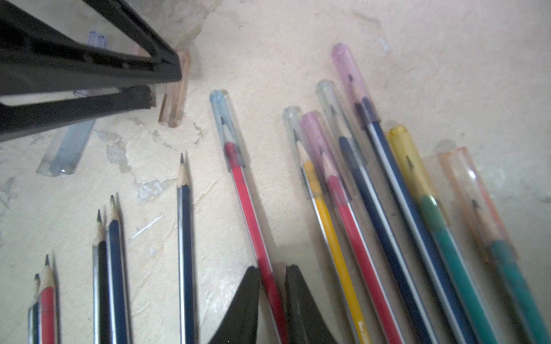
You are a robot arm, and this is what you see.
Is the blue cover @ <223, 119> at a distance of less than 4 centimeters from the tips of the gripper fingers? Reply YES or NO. NO
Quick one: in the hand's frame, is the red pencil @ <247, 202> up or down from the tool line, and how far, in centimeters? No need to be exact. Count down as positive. -3
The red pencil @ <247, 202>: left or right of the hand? left
